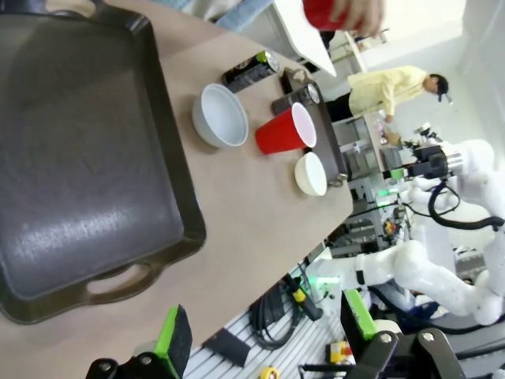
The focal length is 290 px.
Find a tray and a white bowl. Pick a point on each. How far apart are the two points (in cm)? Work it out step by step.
Tray: at (99, 199), depth ≈ 30.1 cm
White bowl: at (219, 120), depth ≈ 48.7 cm
Difference in the image plane ≈ 18.3 cm
Depth difference = 48.7 − 30.1 = 18.6 cm
Distance = √(difference in the image plane² + depth difference²) = √(18.3² + 18.6²) = 26.1 cm
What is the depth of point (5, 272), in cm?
19.3
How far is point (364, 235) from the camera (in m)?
2.426
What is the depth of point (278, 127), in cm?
55.1
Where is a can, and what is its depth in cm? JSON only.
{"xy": [258, 67], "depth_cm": 46.7}
